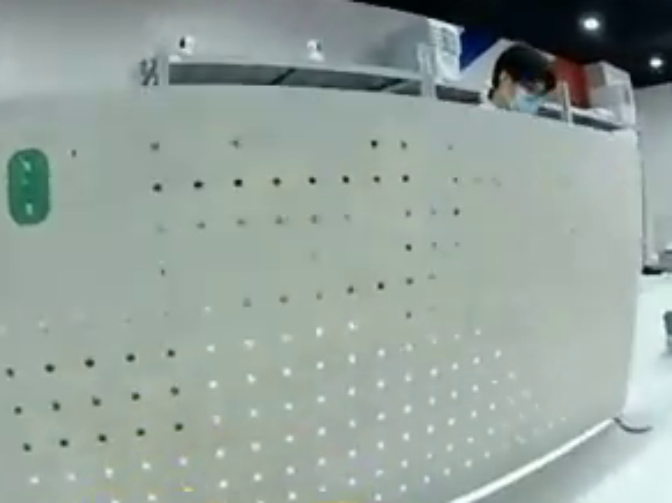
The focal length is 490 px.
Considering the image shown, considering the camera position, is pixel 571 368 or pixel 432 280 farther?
pixel 571 368

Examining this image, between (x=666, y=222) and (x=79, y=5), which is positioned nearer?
(x=79, y=5)

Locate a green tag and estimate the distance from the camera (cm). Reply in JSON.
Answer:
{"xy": [28, 185], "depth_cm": 24.0}

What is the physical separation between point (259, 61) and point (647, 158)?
15.116 feet

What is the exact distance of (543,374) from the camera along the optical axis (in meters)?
0.464

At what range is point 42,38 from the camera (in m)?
2.205

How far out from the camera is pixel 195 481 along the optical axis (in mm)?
297

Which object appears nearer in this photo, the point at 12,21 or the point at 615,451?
the point at 615,451

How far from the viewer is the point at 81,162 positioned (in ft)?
0.836

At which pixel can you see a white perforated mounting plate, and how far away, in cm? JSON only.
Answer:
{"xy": [289, 317], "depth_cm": 32.3}

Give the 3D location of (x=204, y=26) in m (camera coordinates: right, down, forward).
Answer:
(-0.751, -1.386, 2.675)

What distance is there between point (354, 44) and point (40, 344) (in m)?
3.315

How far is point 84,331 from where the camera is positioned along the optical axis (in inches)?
10.23

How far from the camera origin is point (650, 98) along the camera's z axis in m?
4.744

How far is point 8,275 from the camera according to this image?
0.236 m

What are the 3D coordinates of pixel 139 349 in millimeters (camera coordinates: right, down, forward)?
(-119, 60, 277)

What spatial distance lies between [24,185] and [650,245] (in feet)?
17.860

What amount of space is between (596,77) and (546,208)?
5.171 metres

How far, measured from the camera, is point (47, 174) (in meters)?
0.245
